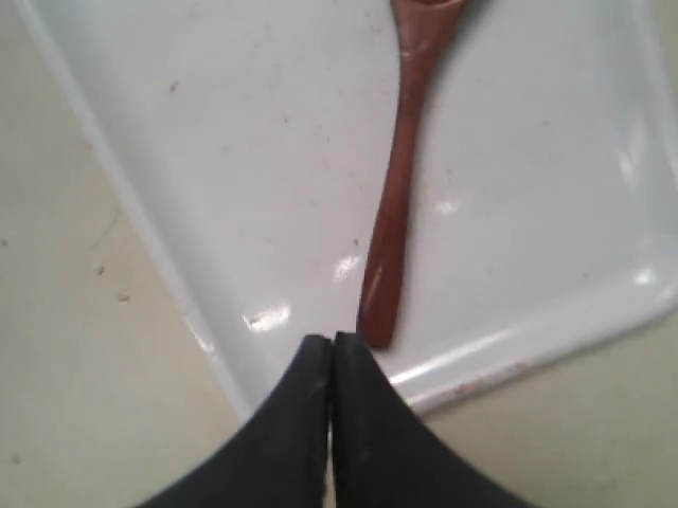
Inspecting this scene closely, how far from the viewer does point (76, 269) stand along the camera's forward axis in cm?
20.3

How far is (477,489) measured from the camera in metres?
0.06

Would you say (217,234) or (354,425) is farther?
(217,234)

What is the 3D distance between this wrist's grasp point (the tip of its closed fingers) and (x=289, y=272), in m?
0.09

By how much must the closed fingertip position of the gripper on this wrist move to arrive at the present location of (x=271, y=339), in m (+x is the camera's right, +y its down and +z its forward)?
(-0.026, 0.011, 0.090)

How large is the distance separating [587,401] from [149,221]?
0.19m

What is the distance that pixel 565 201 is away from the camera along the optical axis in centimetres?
20.1

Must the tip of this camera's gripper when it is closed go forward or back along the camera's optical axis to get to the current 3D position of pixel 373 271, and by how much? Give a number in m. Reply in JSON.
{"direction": "forward", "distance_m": 0.082}

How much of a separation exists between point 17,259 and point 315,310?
115 mm

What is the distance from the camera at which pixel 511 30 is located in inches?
7.36

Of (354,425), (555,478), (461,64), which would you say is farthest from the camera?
(555,478)

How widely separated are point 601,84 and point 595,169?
0.102ft

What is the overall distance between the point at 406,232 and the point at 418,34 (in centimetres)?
7.1

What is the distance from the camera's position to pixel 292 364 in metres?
0.10

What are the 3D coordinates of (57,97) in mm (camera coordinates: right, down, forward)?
(-100, -48, 188)

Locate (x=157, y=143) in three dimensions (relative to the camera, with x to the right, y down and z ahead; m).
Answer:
(-0.066, -0.033, 0.193)

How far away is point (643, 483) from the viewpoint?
232 mm

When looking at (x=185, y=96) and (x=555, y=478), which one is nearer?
(x=185, y=96)

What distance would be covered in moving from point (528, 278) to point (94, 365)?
176 millimetres

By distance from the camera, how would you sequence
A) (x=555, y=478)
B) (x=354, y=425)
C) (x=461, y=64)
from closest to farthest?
(x=354, y=425), (x=461, y=64), (x=555, y=478)

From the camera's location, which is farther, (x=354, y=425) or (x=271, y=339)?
(x=271, y=339)

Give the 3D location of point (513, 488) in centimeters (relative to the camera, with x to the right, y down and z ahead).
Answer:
(7.6, 11.1, 22.8)

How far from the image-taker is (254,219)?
199 mm

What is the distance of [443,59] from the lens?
0.620 feet

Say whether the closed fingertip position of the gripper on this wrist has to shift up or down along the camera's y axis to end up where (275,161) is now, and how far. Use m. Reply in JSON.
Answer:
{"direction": "up", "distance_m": 0.058}

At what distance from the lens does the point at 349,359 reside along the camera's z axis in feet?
0.33

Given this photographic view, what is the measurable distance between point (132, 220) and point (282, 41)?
3.39 inches
